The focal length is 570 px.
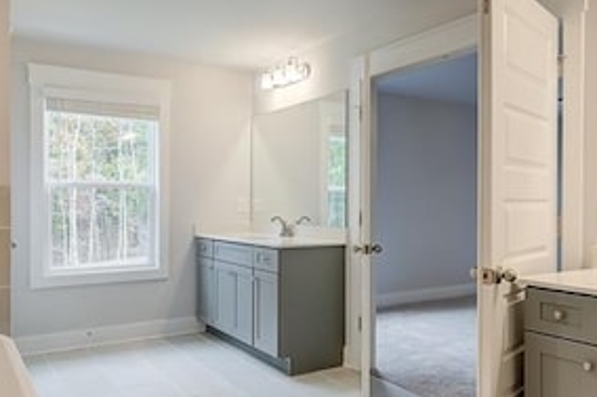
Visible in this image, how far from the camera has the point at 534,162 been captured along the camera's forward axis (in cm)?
223

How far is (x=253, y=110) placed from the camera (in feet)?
17.2

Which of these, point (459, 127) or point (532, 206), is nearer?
point (532, 206)

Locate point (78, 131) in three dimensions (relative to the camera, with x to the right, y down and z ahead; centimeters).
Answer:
(-170, -52, 456)

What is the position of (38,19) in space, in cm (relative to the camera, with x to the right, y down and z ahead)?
(-169, -117, 386)

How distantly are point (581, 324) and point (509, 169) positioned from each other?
59 cm

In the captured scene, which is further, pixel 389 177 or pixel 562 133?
pixel 389 177

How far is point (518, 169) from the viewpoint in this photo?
6.90 ft

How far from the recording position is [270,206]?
4.97m

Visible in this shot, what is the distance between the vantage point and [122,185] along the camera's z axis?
4729 mm

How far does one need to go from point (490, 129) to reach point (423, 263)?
483cm

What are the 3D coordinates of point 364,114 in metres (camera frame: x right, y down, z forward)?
(0.40, -0.49, 3.38)

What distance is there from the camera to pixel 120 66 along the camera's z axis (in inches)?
183

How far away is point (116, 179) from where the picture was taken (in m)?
4.71

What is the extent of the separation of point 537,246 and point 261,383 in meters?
2.07

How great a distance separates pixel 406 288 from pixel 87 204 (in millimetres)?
3600

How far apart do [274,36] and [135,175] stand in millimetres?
1640

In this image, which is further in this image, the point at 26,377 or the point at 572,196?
the point at 572,196

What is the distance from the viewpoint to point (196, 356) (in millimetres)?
4254

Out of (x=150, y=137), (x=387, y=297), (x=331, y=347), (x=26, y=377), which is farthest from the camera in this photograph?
(x=387, y=297)

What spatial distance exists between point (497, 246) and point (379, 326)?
11.4 ft

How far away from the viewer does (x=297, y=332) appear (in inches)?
150

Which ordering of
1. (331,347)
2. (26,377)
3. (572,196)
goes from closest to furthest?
1. (26,377)
2. (572,196)
3. (331,347)
